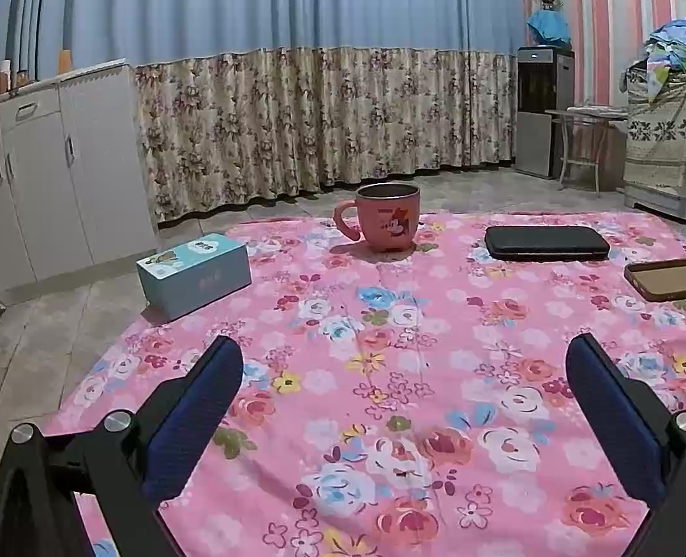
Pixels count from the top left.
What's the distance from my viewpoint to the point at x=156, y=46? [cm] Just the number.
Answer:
173.9
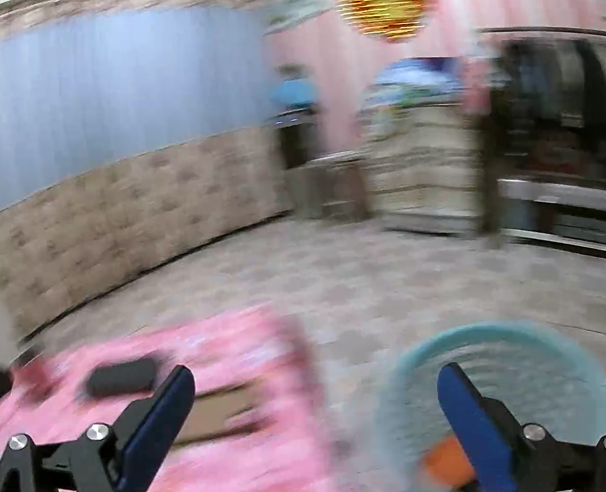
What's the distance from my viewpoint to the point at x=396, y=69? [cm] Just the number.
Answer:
186.4
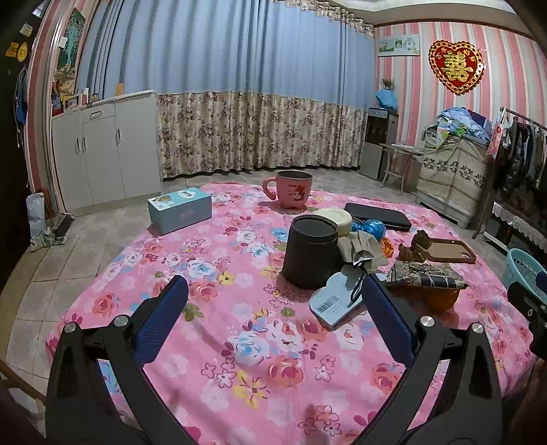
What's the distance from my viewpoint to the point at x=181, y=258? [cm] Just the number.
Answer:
27.9
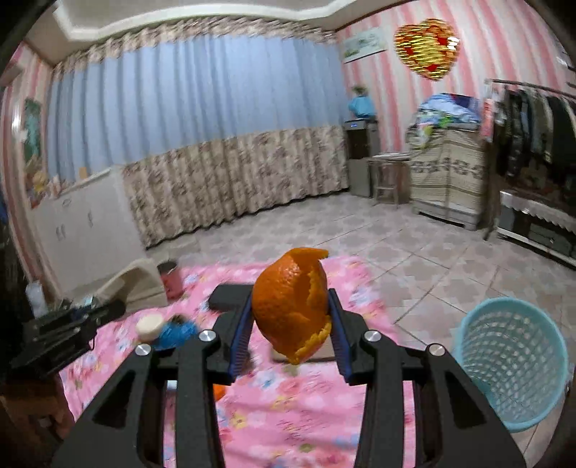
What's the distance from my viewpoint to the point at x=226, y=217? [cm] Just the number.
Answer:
250.7
